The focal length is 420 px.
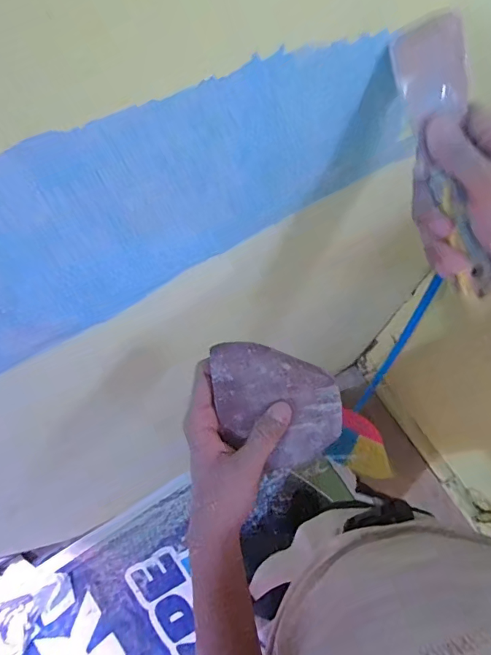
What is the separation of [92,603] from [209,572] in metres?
1.347

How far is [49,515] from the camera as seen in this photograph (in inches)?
46.81

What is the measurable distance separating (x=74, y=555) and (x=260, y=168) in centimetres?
157.5

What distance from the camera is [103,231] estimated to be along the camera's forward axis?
0.845 feet

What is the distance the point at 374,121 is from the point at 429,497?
59.09 inches

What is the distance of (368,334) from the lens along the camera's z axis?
5.536ft

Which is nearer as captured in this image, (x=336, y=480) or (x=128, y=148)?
(x=128, y=148)

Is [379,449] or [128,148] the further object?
[379,449]

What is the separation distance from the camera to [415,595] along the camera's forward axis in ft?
0.935

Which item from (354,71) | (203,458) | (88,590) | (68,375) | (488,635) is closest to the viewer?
(488,635)

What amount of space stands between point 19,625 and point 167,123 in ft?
5.471

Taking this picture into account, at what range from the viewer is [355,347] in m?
1.701

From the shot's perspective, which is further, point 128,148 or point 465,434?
point 465,434

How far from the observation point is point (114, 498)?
137.5 centimetres

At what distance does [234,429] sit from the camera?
338 millimetres

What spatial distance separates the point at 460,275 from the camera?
308mm

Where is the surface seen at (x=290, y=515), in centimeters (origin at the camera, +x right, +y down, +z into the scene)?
(15.4, 65.4, 149.4)

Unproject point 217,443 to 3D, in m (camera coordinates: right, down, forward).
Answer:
(-0.022, 0.089, 0.329)

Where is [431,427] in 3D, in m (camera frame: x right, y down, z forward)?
(0.658, 0.353, 1.520)

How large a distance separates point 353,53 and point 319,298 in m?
1.435

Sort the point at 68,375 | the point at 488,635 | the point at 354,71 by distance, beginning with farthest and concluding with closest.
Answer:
the point at 68,375, the point at 354,71, the point at 488,635

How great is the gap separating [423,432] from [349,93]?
4.821ft

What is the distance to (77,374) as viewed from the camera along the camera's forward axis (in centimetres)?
128.6
